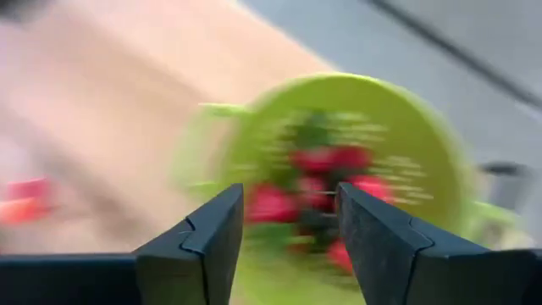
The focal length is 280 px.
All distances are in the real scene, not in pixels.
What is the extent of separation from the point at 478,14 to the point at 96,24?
77.79 inches

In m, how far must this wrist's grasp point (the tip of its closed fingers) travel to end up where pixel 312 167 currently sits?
0.08

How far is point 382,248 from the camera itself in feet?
0.23

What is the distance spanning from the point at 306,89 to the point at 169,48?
134 mm

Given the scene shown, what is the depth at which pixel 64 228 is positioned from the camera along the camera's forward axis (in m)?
0.20

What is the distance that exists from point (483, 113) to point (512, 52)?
44.2 centimetres

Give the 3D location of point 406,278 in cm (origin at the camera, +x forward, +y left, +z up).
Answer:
(6.2, -3.1, -2.9)

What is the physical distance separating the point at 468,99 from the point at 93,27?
168.1 centimetres

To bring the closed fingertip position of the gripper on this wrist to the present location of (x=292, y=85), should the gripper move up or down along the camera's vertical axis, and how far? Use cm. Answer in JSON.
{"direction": "up", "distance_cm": 5.8}

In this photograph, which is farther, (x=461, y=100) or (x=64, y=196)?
(x=461, y=100)

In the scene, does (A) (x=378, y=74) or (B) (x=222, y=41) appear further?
(A) (x=378, y=74)

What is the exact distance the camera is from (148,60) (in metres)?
0.23

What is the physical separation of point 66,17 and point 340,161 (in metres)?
0.25

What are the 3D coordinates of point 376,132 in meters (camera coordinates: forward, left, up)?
(0.191, -0.074, 0.013)

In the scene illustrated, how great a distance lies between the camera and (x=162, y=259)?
0.04 m

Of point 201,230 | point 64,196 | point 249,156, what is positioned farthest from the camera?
point 64,196

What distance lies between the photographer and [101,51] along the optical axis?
0.23 meters

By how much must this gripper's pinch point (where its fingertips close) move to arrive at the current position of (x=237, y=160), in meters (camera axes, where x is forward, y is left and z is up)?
(0.062, 0.030, 0.013)

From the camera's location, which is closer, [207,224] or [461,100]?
[207,224]

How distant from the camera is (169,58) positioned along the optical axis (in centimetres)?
23.4

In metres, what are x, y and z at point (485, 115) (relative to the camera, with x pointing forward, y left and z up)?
(1.404, -1.112, 0.184)

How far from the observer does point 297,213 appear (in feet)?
0.59

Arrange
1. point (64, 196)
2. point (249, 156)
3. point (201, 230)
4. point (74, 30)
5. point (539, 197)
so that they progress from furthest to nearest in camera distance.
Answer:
point (539, 197)
point (74, 30)
point (64, 196)
point (249, 156)
point (201, 230)

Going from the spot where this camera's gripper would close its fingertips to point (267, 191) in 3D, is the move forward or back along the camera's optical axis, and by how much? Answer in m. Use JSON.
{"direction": "forward", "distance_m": 0.070}

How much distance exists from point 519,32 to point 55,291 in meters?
2.19

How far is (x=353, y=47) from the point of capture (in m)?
1.41

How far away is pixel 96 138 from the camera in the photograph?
21.4cm
